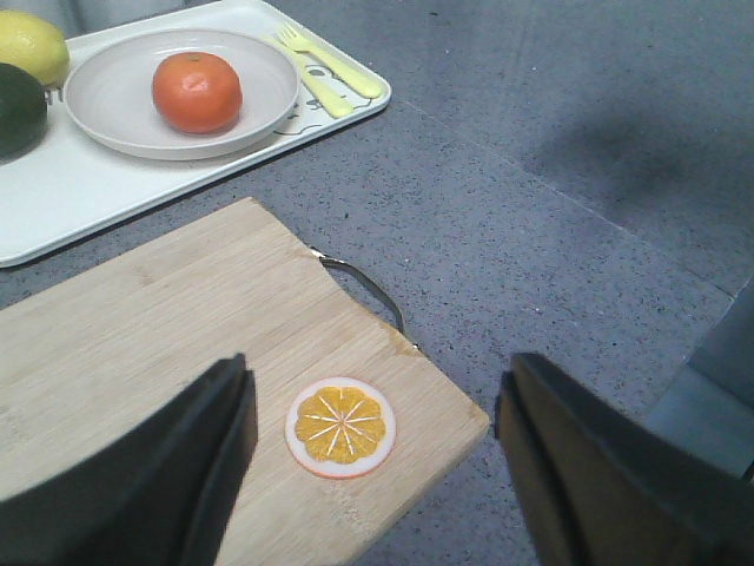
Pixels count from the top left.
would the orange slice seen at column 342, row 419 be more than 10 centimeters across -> No.
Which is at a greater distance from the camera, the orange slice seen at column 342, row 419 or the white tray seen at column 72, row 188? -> The white tray is deeper.
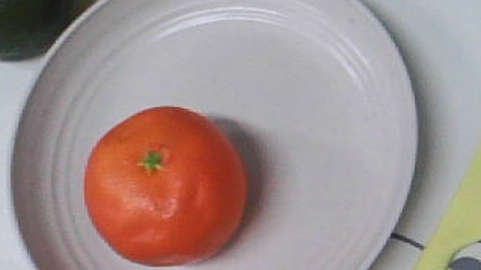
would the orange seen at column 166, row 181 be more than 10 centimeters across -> No.
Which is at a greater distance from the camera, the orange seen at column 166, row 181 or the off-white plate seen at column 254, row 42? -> The off-white plate is deeper.
